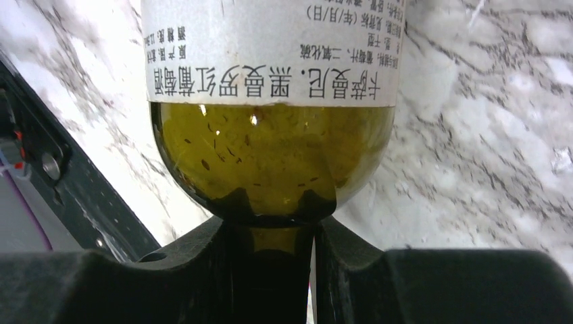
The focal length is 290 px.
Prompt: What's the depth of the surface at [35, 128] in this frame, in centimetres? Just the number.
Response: 31.5

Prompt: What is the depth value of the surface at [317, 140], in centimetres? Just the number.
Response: 6.6

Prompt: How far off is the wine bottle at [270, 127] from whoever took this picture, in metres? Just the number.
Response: 0.066

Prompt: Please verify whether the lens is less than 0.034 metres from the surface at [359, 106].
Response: No.

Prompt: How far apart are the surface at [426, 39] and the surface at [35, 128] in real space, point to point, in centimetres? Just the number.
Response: 38.4

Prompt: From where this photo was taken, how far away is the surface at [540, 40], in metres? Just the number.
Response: 0.120

